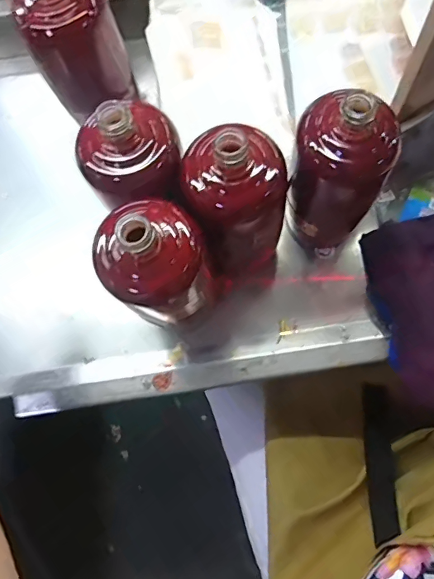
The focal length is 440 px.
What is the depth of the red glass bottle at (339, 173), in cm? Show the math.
Edges: (374, 94), (299, 244)
Actual size ~ 15.1 cm
Size in the image = sqrt((374 - 299)**2 + (244 - 94)**2) = 168 px
Depth = focal length * actual size / size in the image = 440 * 15.1 / 168 = 39.5 cm
